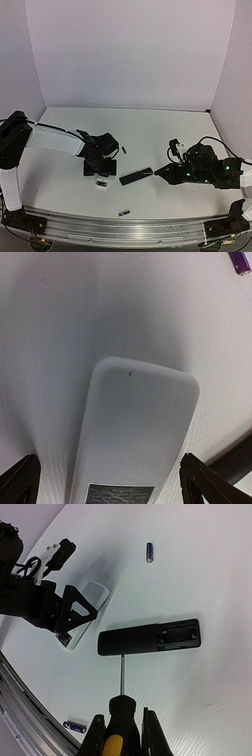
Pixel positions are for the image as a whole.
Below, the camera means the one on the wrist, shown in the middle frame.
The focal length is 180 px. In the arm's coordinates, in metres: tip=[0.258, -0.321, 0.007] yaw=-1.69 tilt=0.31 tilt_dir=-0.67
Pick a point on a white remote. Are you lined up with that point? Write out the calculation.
White remote: pixel (135, 430)
Going straight down, the gripper lands at: (109, 467)
Gap right in the picture ~ 0.011 m
Gap up in the picture ~ 0.027 m
Picture right, in the arm's axes = (cos(yaw), sin(yaw)) = (cos(-1.69), sin(-1.69)) = (-0.119, -0.993)
Picture up, in the arm's axes = (-sin(yaw), cos(yaw)) = (0.993, -0.119)
Move = gap right * picture right + gap up * picture up = 0.011 * (-0.119, -0.993) + 0.027 * (0.993, -0.119) = (0.026, -0.014) m
Target = tip + move = (0.258, -0.321) + (0.026, -0.014) = (0.284, -0.335) m
Length of the move = sqrt(0.026**2 + (-0.014)**2) = 0.030 m
Lined up (within 0.02 m)? 0.030 >= 0.02, so no
